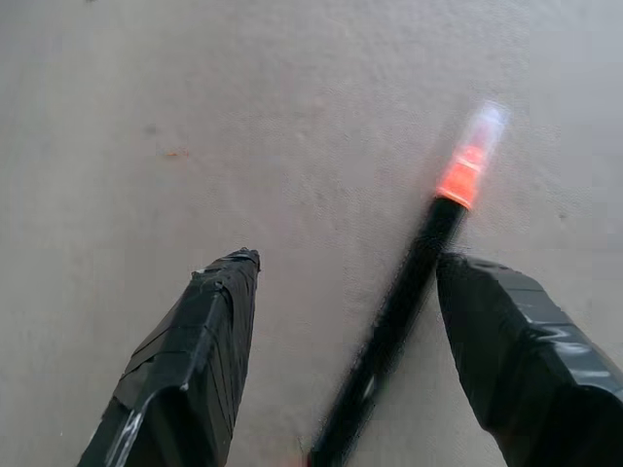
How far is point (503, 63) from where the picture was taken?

About 11.1 cm.

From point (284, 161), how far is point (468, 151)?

About 5.4 cm.

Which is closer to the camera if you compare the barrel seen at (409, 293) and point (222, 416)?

Point (222, 416).

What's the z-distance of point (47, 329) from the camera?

About 11.9 cm.

